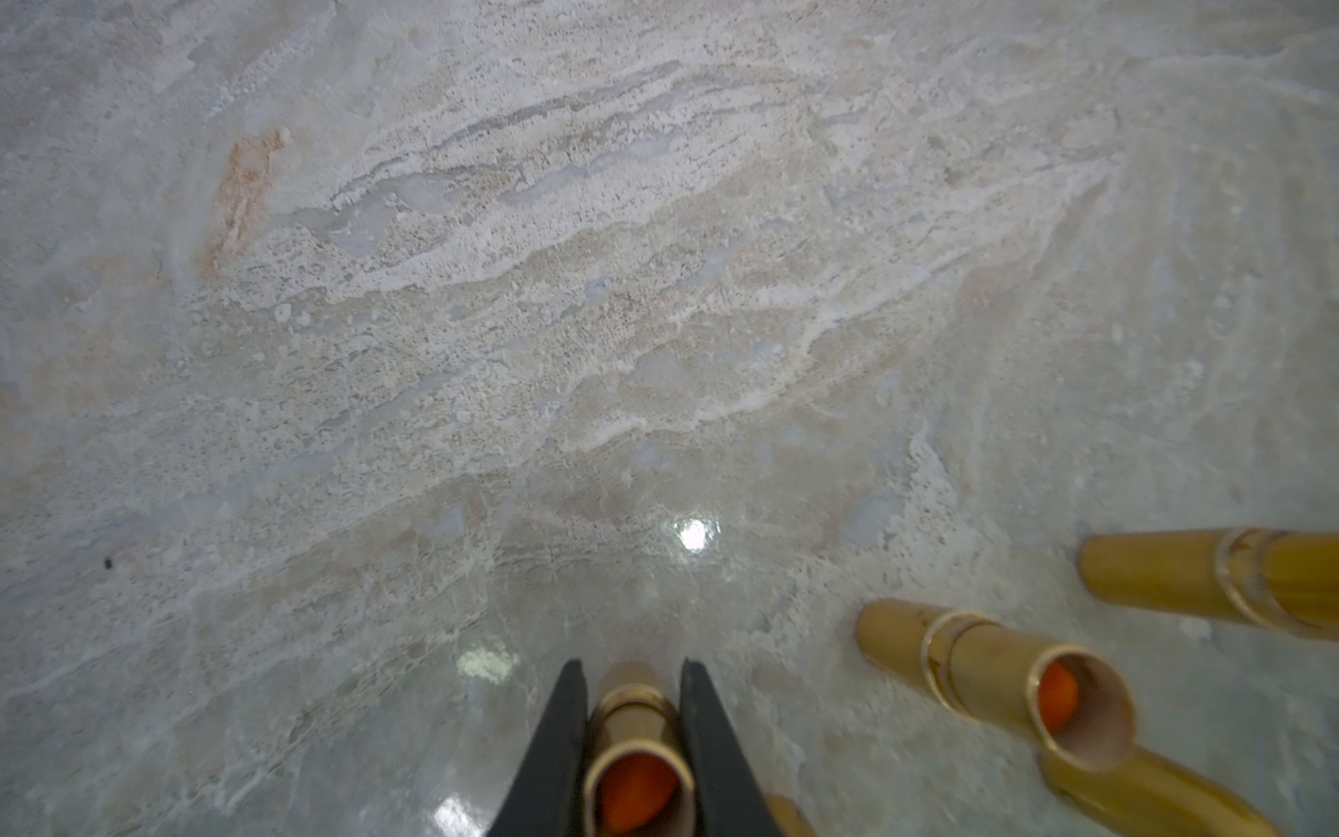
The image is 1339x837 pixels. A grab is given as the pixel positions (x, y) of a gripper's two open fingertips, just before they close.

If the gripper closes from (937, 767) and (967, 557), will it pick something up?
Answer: Yes

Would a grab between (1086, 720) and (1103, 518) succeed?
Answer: No

